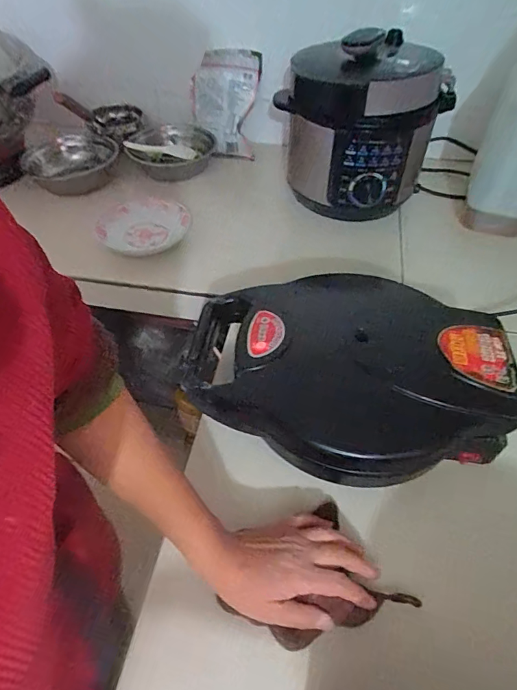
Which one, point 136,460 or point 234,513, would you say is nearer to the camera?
point 136,460

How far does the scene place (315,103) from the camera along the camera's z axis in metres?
0.763

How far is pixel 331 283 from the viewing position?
638 millimetres

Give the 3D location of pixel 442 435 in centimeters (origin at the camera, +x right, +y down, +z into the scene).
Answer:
(19.2, 9.4, 46.6)

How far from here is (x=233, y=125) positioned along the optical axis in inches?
40.02

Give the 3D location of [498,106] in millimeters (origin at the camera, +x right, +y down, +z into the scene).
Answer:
(468, -464, 866)

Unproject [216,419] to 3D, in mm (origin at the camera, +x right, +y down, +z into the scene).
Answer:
(-51, 90, 541)

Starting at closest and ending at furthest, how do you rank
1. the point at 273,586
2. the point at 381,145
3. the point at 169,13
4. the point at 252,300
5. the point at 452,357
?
the point at 273,586 → the point at 452,357 → the point at 252,300 → the point at 381,145 → the point at 169,13

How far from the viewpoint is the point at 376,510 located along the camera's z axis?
1.700 feet

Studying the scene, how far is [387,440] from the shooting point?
465mm

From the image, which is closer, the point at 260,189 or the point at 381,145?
the point at 381,145

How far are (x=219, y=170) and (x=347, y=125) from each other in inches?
15.48

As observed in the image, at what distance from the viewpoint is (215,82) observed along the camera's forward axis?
1.060m

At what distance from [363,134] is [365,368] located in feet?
1.421

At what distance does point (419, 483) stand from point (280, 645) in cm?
24.1

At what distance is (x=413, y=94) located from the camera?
2.396ft

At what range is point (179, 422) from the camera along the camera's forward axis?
546 millimetres

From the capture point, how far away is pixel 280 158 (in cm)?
106.4

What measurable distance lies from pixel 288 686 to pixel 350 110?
30.00 inches

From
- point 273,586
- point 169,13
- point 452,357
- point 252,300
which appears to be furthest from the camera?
point 169,13

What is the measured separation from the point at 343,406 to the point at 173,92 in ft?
2.916

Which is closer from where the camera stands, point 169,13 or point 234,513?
point 234,513

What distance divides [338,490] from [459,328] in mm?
246
